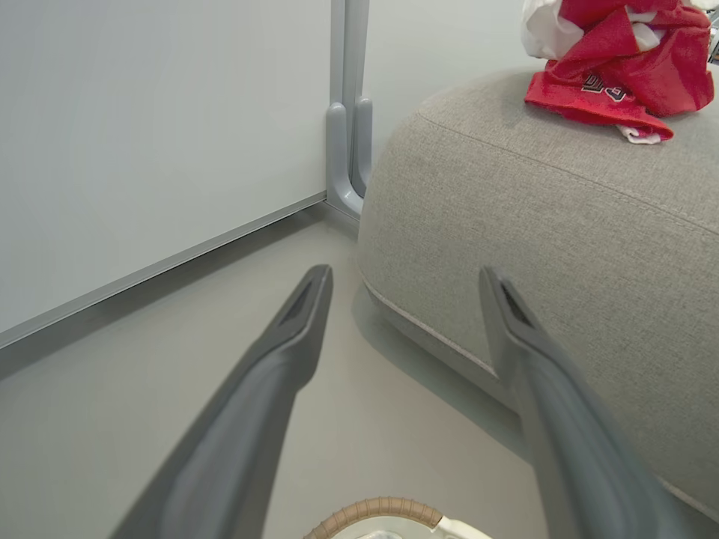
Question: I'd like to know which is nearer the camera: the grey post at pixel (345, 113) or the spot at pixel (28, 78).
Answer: the spot at pixel (28, 78)

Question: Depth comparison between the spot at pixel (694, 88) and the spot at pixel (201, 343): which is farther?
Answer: the spot at pixel (201, 343)

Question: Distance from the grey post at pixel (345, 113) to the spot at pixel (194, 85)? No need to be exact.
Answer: 25 centimeters

